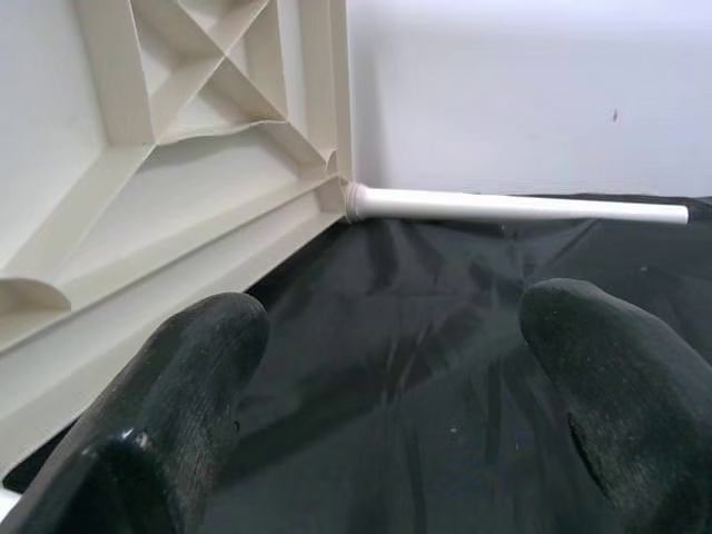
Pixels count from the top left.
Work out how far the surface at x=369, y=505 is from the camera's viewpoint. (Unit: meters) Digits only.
0.205
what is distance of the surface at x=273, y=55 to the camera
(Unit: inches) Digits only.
14.8
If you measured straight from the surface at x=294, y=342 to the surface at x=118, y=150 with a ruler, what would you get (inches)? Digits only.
7.3
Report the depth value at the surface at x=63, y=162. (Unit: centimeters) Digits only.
22.5
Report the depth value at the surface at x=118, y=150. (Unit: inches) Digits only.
10.0
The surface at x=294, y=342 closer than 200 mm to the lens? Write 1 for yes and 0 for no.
0
